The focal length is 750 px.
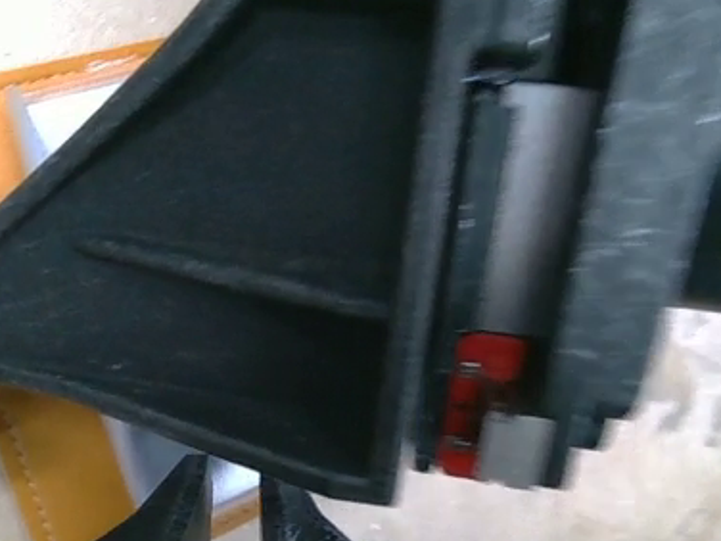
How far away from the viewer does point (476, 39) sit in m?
0.077

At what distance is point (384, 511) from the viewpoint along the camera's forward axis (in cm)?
18.8

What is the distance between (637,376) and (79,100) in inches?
4.64

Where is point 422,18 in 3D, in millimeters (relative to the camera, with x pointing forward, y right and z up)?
(87, 7, 28)

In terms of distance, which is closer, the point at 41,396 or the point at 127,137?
the point at 127,137

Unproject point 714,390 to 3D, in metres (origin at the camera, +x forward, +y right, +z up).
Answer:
(0.264, 0.119, -0.041)

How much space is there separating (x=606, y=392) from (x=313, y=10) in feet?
0.176

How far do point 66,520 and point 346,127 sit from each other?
0.338 ft

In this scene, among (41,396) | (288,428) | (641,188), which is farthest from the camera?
(41,396)

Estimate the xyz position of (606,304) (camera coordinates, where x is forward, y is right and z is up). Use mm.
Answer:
(79, 25, -4)

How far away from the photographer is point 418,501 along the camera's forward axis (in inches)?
7.65

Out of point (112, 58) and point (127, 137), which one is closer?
point (127, 137)

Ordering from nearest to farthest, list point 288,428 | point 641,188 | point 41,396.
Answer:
point 641,188
point 288,428
point 41,396

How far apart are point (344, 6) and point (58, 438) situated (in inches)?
4.02

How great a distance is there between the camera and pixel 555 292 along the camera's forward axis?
0.088 m

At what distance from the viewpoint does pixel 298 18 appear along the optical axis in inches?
3.53

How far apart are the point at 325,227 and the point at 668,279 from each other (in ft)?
0.128

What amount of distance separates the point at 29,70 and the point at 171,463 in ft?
0.277

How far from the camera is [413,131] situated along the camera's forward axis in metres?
0.090

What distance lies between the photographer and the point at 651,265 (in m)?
0.078

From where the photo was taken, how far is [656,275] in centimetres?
7.8

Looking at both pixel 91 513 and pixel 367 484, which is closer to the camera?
pixel 367 484

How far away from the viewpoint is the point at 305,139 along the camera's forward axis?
0.303 ft
